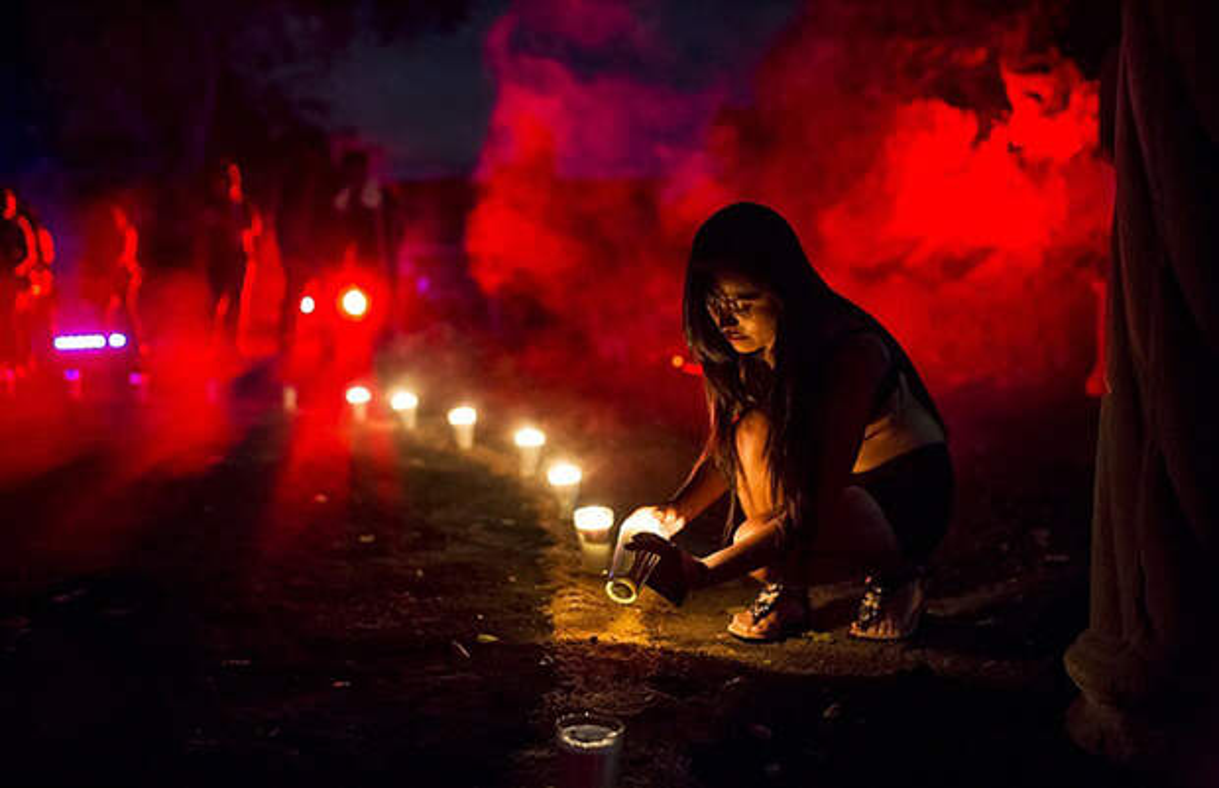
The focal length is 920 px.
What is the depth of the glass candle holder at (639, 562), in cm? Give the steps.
Edge pixels: (656, 510), (611, 600)
Actual size: about 40.7 cm
Size in the image = sqrt((656 - 611)^2 + (600 - 510)^2) = 101 px
Depth = focal length * actual size / size in the image = 920 * 40.7 / 101 = 370.7 cm
